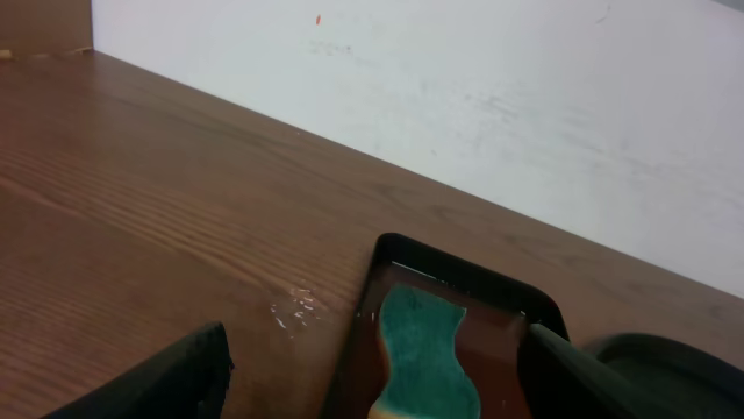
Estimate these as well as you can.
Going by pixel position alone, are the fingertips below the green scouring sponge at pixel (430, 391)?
No.
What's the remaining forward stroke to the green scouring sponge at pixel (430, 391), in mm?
That'd be 104 mm.
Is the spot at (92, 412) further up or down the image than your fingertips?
In the image, the spot at (92, 412) appears further down.
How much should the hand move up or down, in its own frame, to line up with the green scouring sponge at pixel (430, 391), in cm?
It's 15 cm down.
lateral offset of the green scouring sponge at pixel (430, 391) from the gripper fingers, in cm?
From here, 4 cm right.
